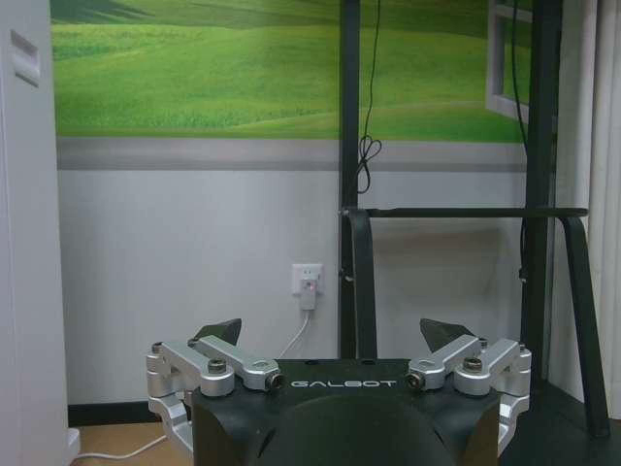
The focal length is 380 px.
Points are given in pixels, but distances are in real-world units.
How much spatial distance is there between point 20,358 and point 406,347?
2.980 feet

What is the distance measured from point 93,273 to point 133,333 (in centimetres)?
19.2

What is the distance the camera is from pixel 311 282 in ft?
3.404

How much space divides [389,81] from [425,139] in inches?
7.44

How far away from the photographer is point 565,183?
3.429 ft

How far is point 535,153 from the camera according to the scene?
100.3 cm

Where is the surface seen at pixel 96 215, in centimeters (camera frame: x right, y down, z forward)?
(-56.4, -6.0, 99.9)

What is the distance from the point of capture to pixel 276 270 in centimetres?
105.8

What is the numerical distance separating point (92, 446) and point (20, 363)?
17.32 inches

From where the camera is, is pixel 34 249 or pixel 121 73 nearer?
pixel 34 249

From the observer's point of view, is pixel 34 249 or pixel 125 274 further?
pixel 125 274

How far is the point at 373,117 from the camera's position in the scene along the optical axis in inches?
41.61

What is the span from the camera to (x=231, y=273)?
1.046 metres

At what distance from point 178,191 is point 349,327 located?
57.0 cm

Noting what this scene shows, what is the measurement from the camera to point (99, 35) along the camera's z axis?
3.166 feet

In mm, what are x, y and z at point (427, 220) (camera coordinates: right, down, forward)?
(331, -49, 1095)

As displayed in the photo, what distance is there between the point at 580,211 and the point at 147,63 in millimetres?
1099

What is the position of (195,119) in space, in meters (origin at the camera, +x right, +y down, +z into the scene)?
(-0.306, -0.311, 1.006)

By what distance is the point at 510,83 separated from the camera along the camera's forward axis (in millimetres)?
1090

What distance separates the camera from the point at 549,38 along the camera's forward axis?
97.1 cm
